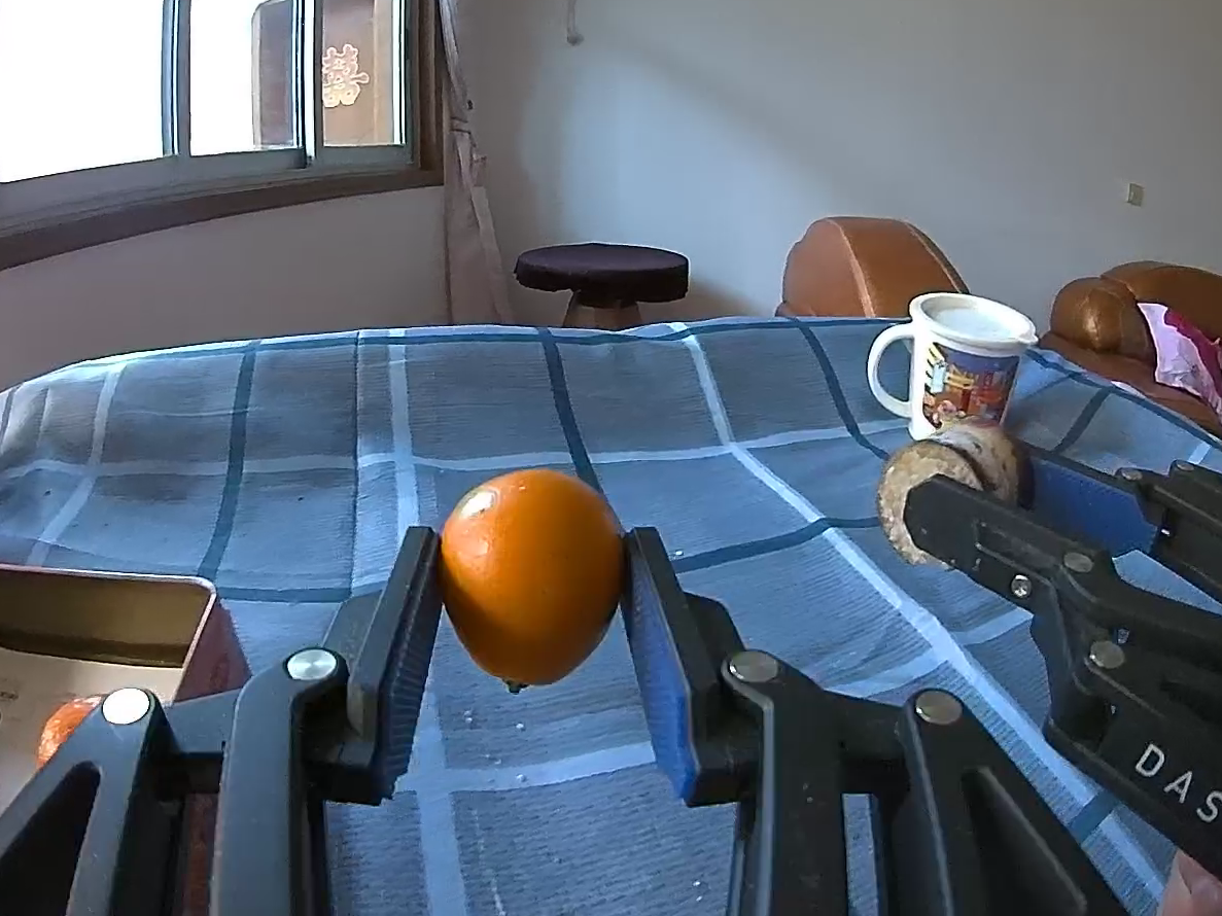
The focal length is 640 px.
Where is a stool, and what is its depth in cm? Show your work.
Location: (607, 278)
Edge pixels: (518, 281), (687, 290)
Apparent size = √((687 − 518)² + (290 − 281)²) = 169 px
Real size ≈ 58.5 cm
Distance from the camera = focal length × real size ÷ apparent size = 640 × 58.5 ÷ 169 = 221.5 cm
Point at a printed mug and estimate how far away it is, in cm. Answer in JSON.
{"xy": [968, 343], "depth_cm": 33.5}
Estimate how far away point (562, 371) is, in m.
0.42
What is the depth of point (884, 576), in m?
0.25
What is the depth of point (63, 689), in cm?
18.1
